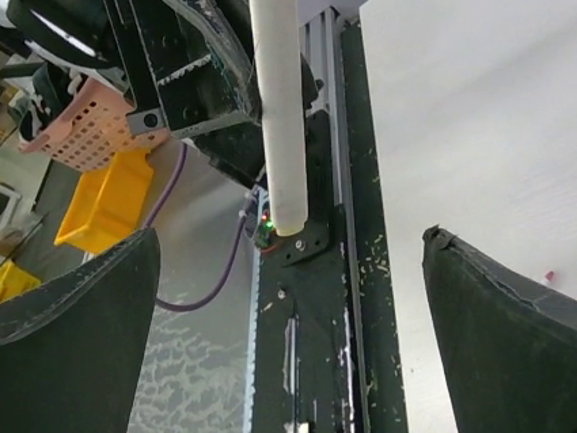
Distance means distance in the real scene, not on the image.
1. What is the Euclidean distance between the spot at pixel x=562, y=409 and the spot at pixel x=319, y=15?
About 0.767 meters
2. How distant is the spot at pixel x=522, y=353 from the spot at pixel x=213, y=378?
About 0.517 meters
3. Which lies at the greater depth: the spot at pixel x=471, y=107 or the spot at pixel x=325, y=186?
The spot at pixel x=325, y=186
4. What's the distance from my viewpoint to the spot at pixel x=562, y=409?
About 0.074 meters
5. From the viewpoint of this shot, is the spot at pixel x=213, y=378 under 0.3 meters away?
No
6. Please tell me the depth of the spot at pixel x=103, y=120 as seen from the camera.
About 0.888 meters
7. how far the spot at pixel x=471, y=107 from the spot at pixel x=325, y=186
About 0.171 meters
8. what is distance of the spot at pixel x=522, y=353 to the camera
About 0.087 meters
